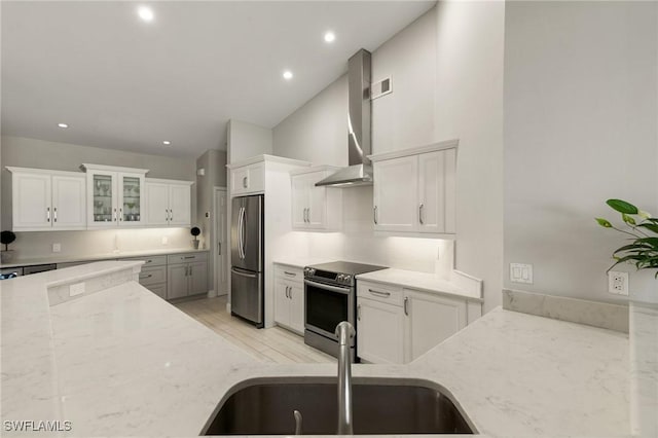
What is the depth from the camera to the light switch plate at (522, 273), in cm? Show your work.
Opposite edges: (509, 273), (532, 273)
Real size across the line of sight ≈ 13.1 cm
Apparent size = 532 − 509 = 23 px
Focal length ≈ 280 px
Depth = focal length × real size ÷ apparent size = 280 × 13.1 ÷ 23 = 159.5 cm
